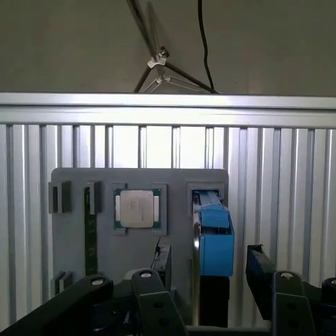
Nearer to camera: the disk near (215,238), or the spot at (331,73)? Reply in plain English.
The disk near (215,238) is closer to the camera.
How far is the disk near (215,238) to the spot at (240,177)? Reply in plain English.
About 16.9 cm apart.
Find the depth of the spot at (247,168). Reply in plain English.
About 32.5 cm from the camera.
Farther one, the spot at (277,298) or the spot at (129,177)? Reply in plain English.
The spot at (129,177), it's more distant.
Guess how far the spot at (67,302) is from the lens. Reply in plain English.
Close to 9.2 cm.
